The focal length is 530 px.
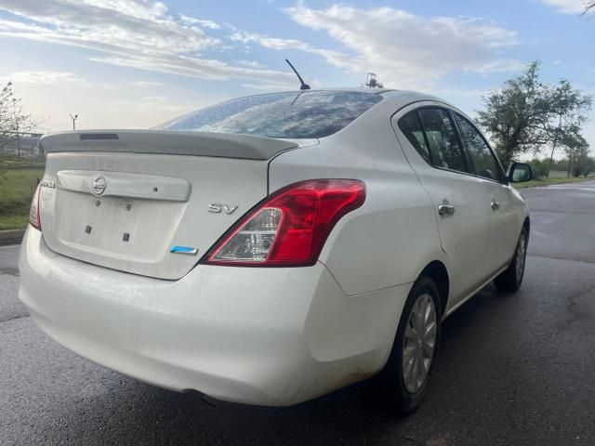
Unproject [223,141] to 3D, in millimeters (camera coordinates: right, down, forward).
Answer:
(-275, -303, 1971)

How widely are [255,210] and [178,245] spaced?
328mm

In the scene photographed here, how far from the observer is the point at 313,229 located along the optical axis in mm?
1941

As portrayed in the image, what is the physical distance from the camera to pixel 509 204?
4.36 meters

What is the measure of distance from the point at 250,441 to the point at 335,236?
3.52 feet

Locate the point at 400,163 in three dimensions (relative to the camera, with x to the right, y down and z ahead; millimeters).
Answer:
(518, -302, 2664)

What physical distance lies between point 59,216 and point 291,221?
119 centimetres

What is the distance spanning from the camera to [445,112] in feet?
11.7

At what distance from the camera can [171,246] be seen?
201cm

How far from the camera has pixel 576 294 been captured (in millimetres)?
5195

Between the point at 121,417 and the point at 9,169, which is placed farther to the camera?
the point at 9,169

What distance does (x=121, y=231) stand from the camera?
2.18m

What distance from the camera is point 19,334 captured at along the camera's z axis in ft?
12.1

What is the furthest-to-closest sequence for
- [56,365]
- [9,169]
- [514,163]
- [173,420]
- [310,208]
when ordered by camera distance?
[9,169] → [514,163] → [56,365] → [173,420] → [310,208]

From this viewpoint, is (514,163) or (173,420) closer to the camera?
(173,420)

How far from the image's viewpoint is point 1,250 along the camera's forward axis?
285 inches

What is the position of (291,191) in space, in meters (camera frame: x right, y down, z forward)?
(-0.02, -0.12, 1.96)

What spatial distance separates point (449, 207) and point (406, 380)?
978 mm

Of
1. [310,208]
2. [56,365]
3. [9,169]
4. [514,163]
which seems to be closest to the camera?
[310,208]

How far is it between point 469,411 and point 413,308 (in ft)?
2.17

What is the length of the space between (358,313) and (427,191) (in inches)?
37.4

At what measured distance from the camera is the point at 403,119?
2.89 m

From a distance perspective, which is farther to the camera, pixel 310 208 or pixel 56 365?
pixel 56 365
